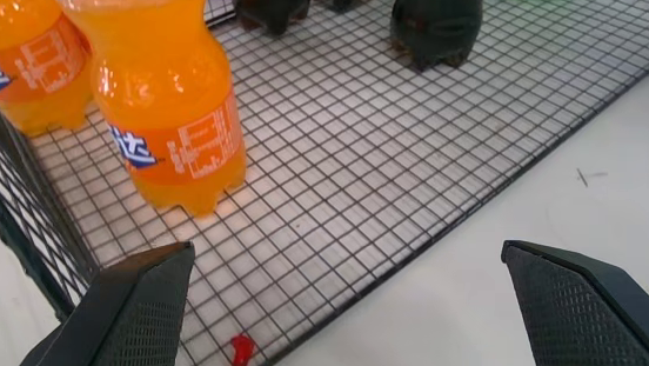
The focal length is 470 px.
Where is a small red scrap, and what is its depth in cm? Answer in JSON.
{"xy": [240, 359], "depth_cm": 20.2}
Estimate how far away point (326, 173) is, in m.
0.268
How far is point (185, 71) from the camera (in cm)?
19.0
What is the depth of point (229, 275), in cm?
23.1
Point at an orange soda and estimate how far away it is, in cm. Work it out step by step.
Pixel: (160, 67)
Opposite edges: (92, 89), (218, 42)
Span in the image = sqrt((218 - 92)**2 + (89 - 42)**2) = 134 px
True span ~ 5.7 cm
Distance from the camera = focal length * true span / span in the image = 470 * 5.7 / 134 = 20.0 cm
